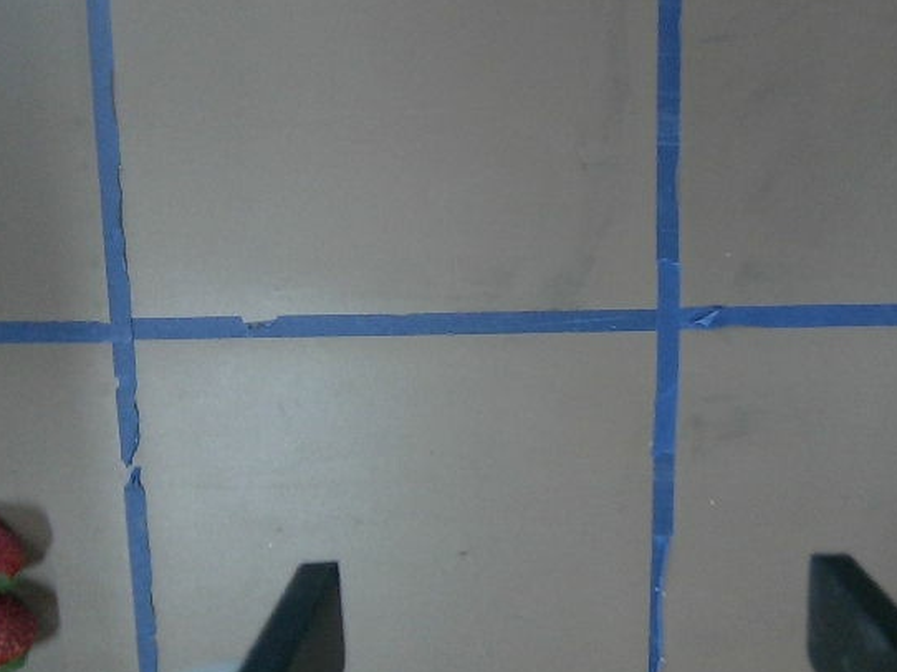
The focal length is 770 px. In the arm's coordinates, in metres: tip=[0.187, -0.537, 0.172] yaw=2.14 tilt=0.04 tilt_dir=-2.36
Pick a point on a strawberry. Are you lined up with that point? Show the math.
Strawberry: at (4, 558)
Spot straight below the gripper: (546, 401)
Offset right in the picture ~ -0.240 m
Offset up in the picture ~ -0.062 m
Picture right, in the arm's axes = (cos(yaw), sin(yaw)) = (cos(2.14), sin(2.14)) = (-0.539, 0.842)
Picture up, in the arm's axes = (-sin(yaw), cos(yaw)) = (-0.842, -0.539)
Move = offset right * picture right + offset up * picture up = -0.240 * (-0.539, 0.842) + (-0.062) * (-0.842, -0.539) = (0.182, -0.169) m
Goal = tip + move = (0.187, -0.537) + (0.182, -0.169) = (0.369, -0.706) m
Distance to move = sqrt(0.182**2 + (-0.169)**2) = 0.248 m
Lined up (within 0.02 m)? 0.248 >= 0.02, so no
